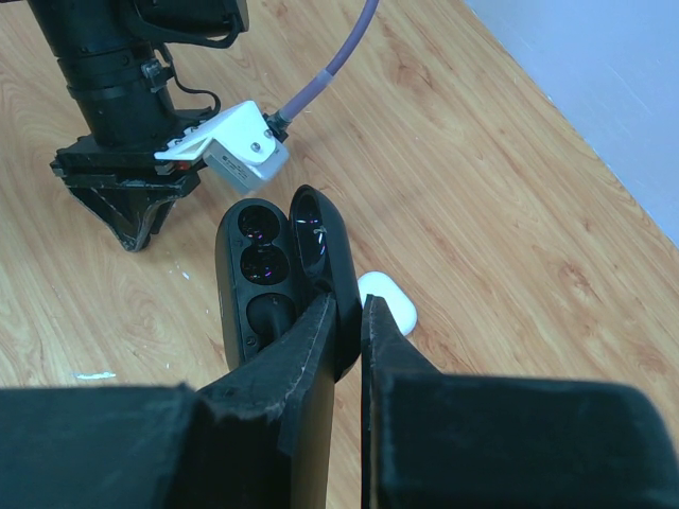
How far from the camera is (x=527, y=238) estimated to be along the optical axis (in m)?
0.497

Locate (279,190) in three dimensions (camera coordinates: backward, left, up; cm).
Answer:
(-46.0, 5.9, 6.4)

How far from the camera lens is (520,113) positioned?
21.97 inches

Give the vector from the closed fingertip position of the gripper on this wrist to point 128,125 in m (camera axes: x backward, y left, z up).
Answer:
(-0.150, 0.138, 0.101)

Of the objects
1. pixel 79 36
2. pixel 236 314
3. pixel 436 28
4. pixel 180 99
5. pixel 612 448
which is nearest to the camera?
pixel 612 448

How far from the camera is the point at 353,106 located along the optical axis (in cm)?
51.3

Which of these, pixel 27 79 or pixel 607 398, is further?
pixel 27 79

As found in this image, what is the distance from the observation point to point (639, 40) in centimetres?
45.7

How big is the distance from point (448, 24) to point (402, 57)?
0.096m

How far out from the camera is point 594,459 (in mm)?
29

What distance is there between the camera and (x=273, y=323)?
0.460ft

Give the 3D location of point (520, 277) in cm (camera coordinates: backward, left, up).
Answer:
(-47.7, -19.4, -2.4)

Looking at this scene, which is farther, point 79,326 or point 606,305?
point 606,305

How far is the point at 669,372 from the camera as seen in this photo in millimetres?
471

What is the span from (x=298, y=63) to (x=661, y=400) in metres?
0.538

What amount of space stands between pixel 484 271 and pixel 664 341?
22.3 cm

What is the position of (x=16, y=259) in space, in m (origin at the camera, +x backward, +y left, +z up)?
(-0.393, 0.270, -0.004)

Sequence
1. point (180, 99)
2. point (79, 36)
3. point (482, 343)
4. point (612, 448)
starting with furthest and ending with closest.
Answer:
point (180, 99)
point (482, 343)
point (79, 36)
point (612, 448)

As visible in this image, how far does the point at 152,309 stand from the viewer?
39.9 centimetres

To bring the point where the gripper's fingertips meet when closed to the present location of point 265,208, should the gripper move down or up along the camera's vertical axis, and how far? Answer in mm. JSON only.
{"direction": "up", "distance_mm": 33}

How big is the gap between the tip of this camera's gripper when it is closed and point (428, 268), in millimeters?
323

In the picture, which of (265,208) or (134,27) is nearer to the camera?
(265,208)

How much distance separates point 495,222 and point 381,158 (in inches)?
5.70

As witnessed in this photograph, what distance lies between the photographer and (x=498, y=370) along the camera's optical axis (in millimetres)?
437

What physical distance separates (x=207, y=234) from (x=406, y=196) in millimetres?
207

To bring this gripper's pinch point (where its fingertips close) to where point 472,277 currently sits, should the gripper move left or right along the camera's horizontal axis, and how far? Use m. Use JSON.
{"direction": "right", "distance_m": 0.137}

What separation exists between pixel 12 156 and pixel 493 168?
0.486 m
